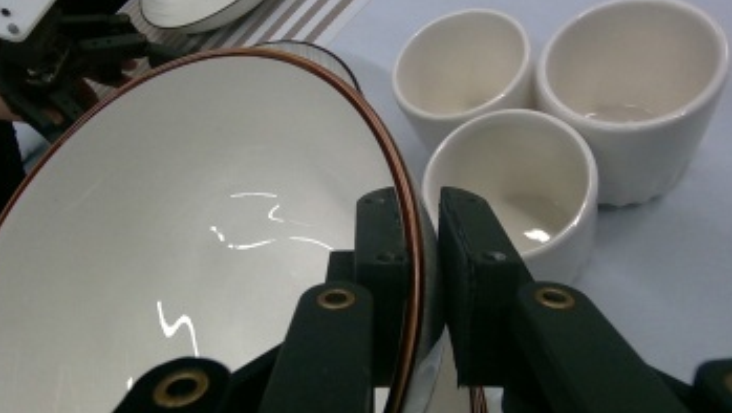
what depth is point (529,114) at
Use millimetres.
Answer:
170 millimetres.
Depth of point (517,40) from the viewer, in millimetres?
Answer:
195 millimetres.
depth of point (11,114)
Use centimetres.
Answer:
34.8 centimetres.
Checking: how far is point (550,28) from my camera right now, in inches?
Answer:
10.5 inches.
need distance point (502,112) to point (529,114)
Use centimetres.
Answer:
1.0 centimetres.
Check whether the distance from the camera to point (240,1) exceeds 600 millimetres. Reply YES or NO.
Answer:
NO.
